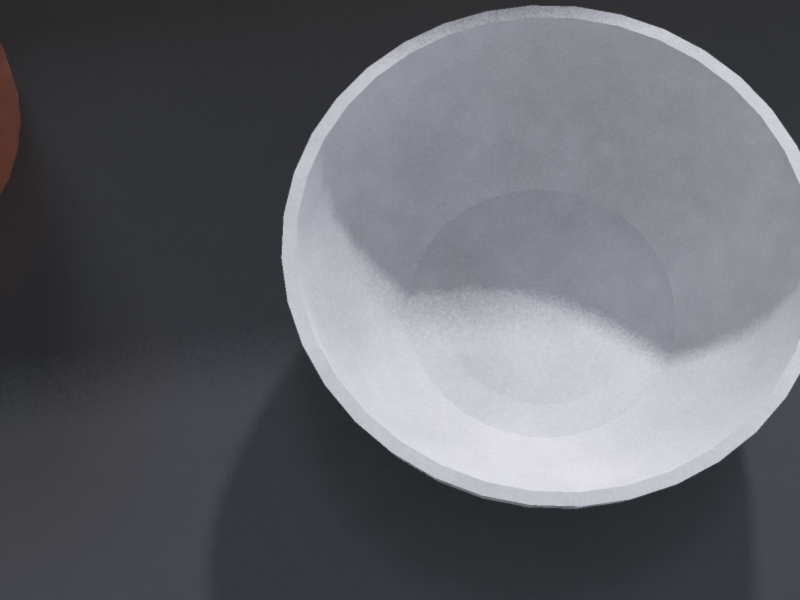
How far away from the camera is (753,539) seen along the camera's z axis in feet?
1.49

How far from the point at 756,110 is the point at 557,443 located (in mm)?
86

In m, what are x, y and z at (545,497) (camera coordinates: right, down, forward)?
(0.030, 0.040, 0.411)

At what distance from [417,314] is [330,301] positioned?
0.03 metres

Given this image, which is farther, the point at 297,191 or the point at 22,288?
the point at 22,288

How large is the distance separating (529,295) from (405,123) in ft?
0.16

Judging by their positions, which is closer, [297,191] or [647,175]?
[297,191]

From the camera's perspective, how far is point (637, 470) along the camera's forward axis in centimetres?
43.4

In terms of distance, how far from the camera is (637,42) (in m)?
0.45

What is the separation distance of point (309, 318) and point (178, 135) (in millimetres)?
84

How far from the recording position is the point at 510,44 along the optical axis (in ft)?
1.51

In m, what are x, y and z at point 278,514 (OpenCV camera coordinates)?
(-0.027, 0.048, 0.454)

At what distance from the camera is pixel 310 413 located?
1.519ft

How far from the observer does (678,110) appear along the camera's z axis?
0.46 m

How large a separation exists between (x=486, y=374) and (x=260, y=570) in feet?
0.22

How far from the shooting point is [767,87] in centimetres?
49.6

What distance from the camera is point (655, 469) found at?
0.43 metres

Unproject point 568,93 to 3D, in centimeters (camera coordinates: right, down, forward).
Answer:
(3.9, -4.8, 46.9)

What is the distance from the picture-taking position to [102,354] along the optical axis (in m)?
0.47

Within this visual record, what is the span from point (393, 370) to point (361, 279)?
2.2 cm
